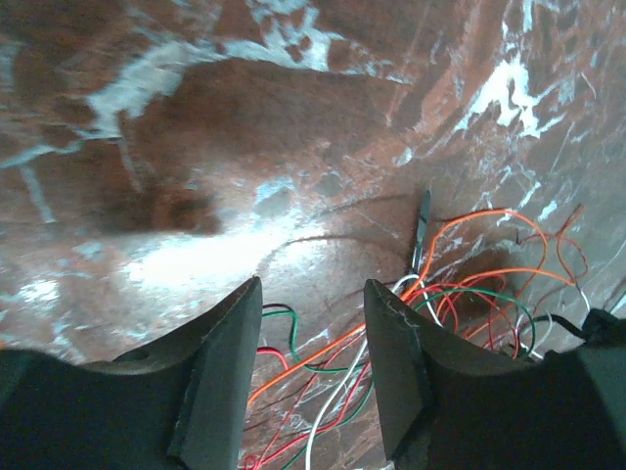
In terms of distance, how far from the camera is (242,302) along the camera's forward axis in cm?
11.3

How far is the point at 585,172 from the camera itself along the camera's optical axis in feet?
0.935

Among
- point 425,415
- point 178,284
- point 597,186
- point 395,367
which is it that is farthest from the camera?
point 597,186

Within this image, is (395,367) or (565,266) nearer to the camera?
(395,367)

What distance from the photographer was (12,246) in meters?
0.121

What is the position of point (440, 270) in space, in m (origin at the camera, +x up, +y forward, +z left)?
(-0.023, 0.253, -0.084)

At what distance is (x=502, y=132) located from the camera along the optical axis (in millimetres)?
213

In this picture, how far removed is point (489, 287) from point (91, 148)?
28.5 cm

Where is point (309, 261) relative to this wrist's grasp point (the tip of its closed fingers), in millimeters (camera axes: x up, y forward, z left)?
(5, 39, -4)

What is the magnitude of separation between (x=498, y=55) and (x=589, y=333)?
0.824ft

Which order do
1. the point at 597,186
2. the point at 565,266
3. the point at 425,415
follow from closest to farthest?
the point at 425,415
the point at 597,186
the point at 565,266

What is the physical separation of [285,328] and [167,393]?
15.4 cm

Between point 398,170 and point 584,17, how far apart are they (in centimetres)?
13.1

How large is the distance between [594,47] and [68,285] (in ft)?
0.946

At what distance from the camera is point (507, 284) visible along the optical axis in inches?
12.35

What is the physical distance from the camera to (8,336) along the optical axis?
134mm

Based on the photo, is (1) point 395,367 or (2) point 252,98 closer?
(1) point 395,367

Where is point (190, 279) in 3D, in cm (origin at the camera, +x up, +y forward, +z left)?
(-1.8, 16.0, 5.2)

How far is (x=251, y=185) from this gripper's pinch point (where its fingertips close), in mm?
42

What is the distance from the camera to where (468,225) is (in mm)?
242

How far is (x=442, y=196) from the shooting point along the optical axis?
215 millimetres

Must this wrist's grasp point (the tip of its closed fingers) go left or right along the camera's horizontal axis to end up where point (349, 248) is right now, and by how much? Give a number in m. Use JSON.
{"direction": "right", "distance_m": 0.025}

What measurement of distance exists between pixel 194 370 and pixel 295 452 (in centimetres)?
25.4

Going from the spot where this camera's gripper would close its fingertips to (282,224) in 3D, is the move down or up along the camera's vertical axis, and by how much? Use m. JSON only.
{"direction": "up", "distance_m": 0.023}

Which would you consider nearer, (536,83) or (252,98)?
(252,98)

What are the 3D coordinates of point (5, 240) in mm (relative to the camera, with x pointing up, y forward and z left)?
(-1, 119, 97)

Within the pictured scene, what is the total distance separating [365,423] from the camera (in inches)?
12.29
